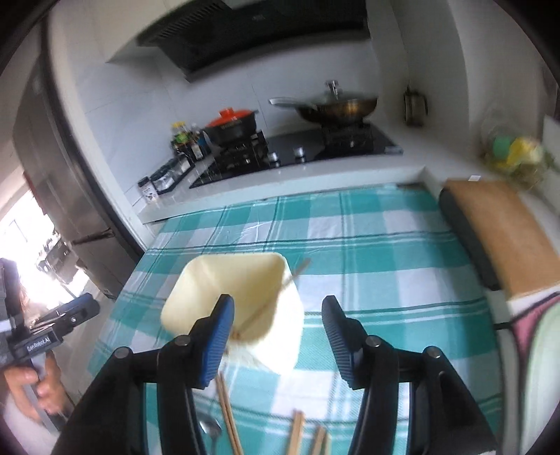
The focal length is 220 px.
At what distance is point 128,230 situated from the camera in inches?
29.25

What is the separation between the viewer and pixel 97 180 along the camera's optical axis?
0.577 meters

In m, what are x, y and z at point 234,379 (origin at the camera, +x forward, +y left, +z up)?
(0.279, 0.063, -0.213)

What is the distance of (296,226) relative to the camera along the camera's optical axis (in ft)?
1.669

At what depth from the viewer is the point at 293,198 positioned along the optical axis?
0.592 m

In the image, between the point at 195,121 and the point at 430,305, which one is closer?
the point at 430,305

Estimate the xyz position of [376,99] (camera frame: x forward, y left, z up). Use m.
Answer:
(0.559, -0.344, 0.489)

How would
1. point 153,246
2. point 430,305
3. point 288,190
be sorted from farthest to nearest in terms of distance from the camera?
point 153,246 → point 288,190 → point 430,305

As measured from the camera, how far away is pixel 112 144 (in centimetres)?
61.3

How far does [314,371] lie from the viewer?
26.1 cm

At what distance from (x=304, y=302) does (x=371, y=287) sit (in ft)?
0.388

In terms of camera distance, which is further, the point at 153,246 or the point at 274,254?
the point at 153,246

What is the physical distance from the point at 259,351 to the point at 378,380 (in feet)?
0.572

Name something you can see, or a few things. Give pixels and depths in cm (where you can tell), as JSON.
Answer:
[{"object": "holder", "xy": [228, 284], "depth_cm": 32.5}, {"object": "spoon", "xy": [212, 431]}, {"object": "wooden cutting board", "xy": [501, 231]}]

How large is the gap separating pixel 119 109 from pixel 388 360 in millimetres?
1090

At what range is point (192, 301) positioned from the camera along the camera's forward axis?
0.302 m

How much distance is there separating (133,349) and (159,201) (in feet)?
2.031

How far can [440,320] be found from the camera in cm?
24.4
